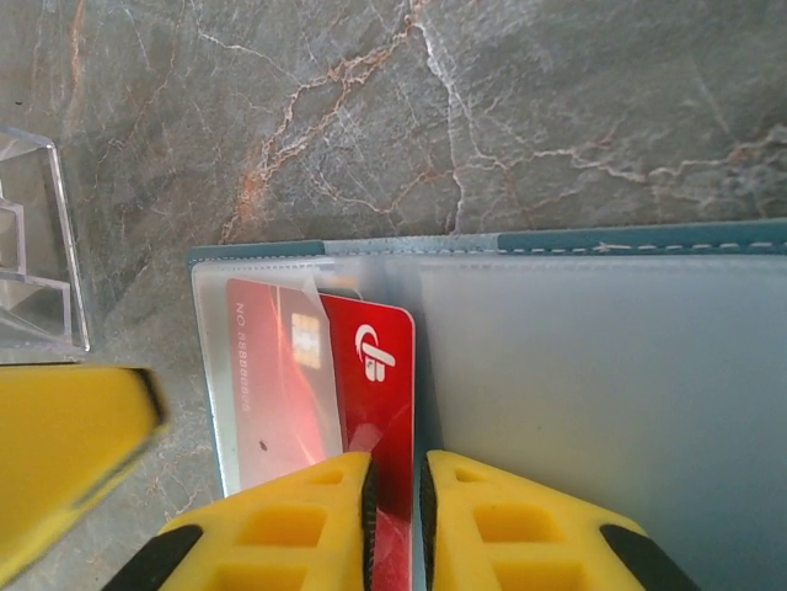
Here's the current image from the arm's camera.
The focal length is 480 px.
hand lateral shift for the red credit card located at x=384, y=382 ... left 0.1 inches
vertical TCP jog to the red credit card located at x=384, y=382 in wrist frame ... up 0.7 inches
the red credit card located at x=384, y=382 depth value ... 3.5 inches
